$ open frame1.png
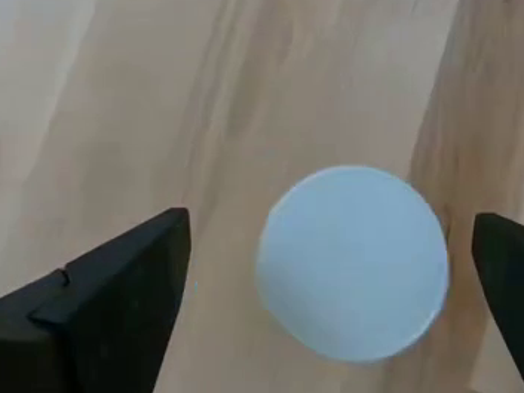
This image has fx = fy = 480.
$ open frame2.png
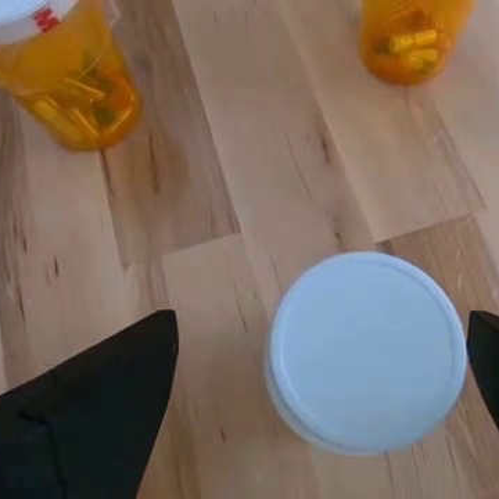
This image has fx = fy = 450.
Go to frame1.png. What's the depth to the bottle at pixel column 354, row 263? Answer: about 11.2 cm
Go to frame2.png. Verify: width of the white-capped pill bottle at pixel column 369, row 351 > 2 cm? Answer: yes
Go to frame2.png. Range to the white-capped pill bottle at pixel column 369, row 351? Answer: about 7.9 cm
